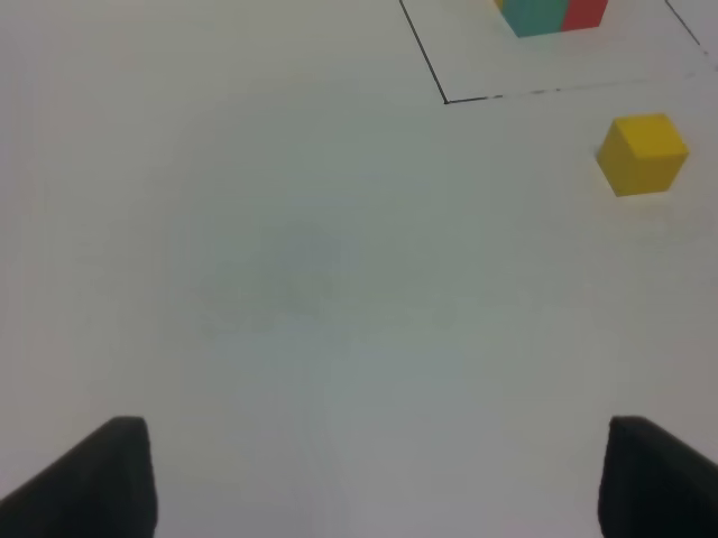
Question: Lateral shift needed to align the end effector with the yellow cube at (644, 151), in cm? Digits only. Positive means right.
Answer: 18.5

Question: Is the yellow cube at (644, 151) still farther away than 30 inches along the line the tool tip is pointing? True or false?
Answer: false

